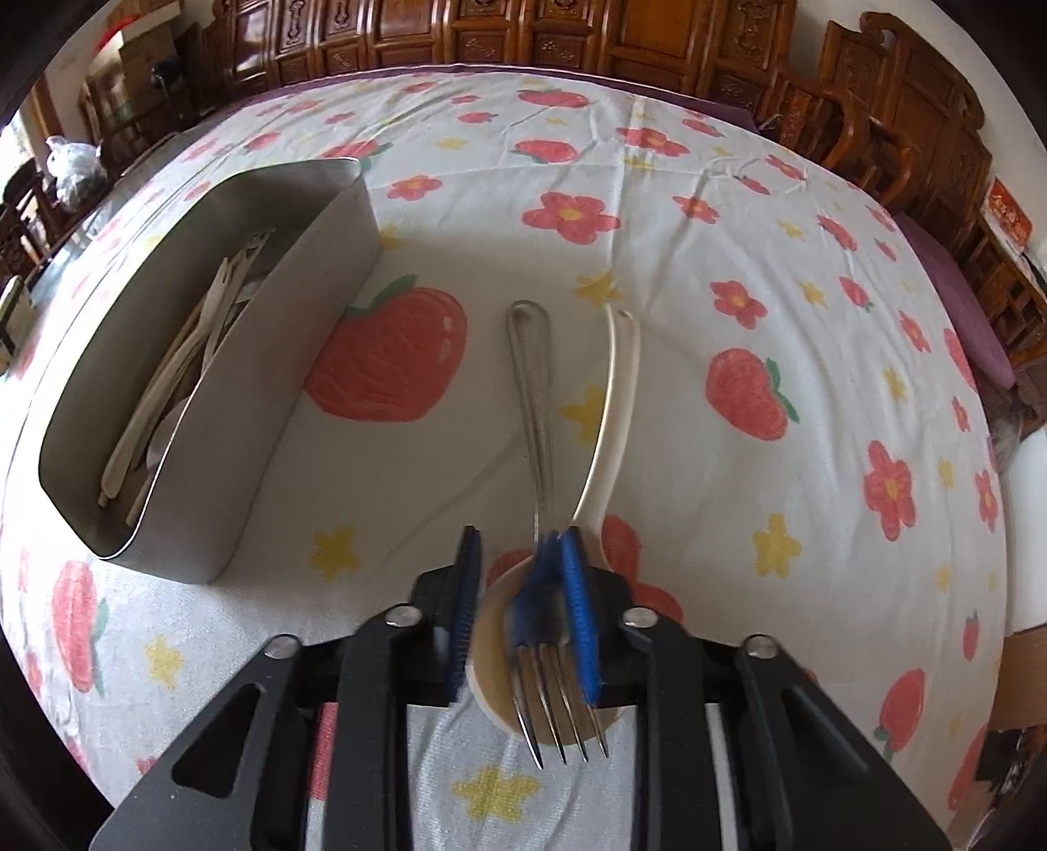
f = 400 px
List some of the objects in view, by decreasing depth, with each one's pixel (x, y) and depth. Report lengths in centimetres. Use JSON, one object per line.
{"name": "metal spoon", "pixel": [529, 325], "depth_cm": 17.6}
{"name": "silver metal fork", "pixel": [535, 630], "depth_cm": 10.6}
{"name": "beige ladle", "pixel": [488, 677], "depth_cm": 10.0}

